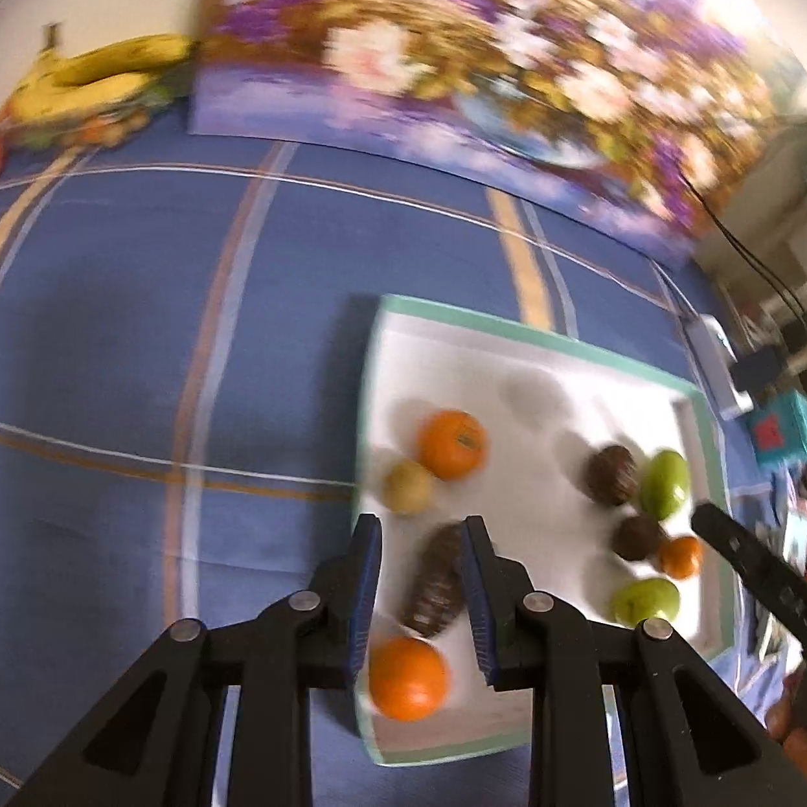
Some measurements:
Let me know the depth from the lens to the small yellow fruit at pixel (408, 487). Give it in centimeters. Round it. Depth: 18 centimeters.
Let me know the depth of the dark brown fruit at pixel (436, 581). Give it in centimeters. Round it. Depth: 16 centimeters.
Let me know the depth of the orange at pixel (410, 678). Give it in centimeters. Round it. Depth: 13 centimeters.
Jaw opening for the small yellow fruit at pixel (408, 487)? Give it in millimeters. That'd be about 24 millimeters.
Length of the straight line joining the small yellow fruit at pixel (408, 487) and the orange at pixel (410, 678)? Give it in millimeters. Estimated: 84 millimeters.
